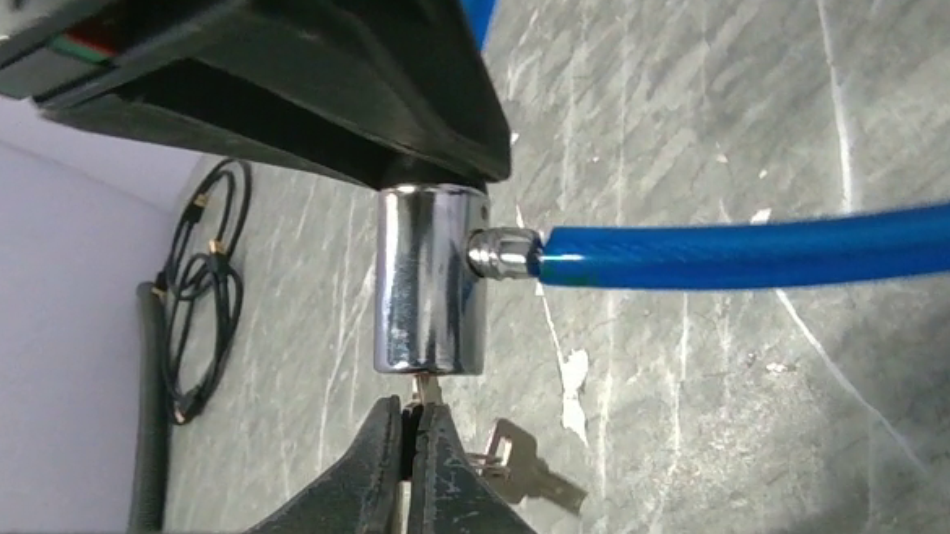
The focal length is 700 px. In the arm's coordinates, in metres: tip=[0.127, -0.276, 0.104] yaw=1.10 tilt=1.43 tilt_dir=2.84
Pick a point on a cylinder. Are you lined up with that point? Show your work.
Cylinder: at (427, 281)
Where the gripper would land if lowered vertically: (678, 492)
Gap right in the image ≈ 0.015 m (measured parallel to the ground, though from here the point appears left of the landing spot)
Gap up in the image ≈ 0.021 m
Image right, in the arm's axes = (cos(yaw), sin(yaw)) = (cos(1.10), sin(1.10)) = (0.454, 0.891)
Image up, in the arm's axes = (-sin(yaw), cos(yaw)) = (-0.891, 0.454)
Move = gap right × image right + gap up × image up = 0.015 × (0.454, 0.891) + 0.021 × (-0.891, 0.454) = (-0.012, 0.023) m
Target = tip + move = (0.127, -0.276) + (-0.012, 0.023) = (0.115, -0.253) m
Length of the move = √((-0.012)² + 0.023²) = 0.026 m
Lined up (within 0.02 m)? 0.026 ≥ 0.02, so no
